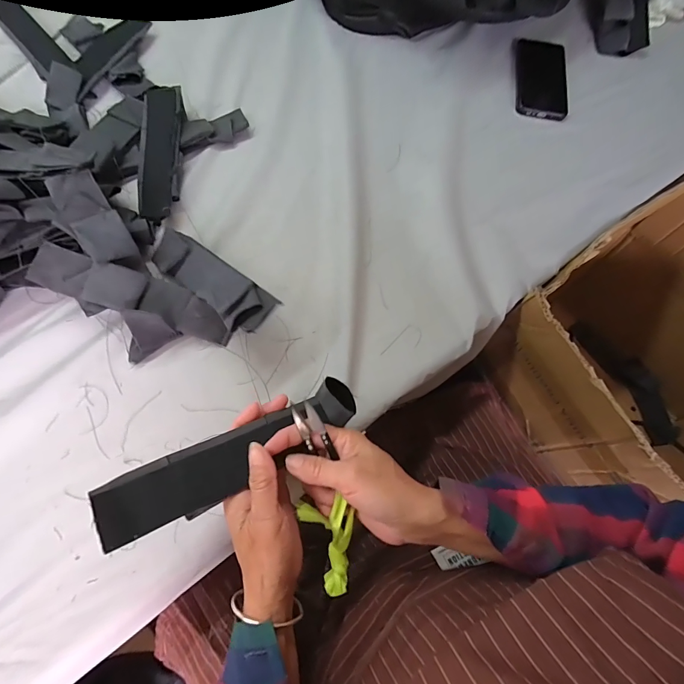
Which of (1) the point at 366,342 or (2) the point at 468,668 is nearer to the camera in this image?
(2) the point at 468,668

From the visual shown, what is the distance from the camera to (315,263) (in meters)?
0.436

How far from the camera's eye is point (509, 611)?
22.2 cm

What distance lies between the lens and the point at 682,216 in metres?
0.632

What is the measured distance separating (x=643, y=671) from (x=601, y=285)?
90.6cm

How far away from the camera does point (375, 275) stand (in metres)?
0.441

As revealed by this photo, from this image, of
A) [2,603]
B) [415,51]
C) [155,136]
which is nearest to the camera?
[2,603]

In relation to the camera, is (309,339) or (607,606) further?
(309,339)

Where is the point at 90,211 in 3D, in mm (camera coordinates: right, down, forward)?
(-262, -137, 381)

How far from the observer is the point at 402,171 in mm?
491

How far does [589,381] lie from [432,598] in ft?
0.909

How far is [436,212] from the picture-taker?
1.518ft

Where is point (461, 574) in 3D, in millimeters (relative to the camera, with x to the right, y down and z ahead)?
(108, 211, 330)

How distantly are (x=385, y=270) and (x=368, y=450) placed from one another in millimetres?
231

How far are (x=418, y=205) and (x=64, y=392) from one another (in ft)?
1.500

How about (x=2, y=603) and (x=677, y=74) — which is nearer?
(x=2, y=603)

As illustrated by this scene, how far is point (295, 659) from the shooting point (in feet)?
0.943

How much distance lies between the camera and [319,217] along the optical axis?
45.9 cm

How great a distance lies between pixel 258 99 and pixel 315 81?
0.089m

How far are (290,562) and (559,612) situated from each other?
0.593ft

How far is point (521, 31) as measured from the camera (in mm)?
618

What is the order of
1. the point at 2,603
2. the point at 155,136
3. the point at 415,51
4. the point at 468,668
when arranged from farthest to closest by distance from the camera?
the point at 415,51 → the point at 155,136 → the point at 2,603 → the point at 468,668

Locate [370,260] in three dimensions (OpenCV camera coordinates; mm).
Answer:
(35, -101, 449)
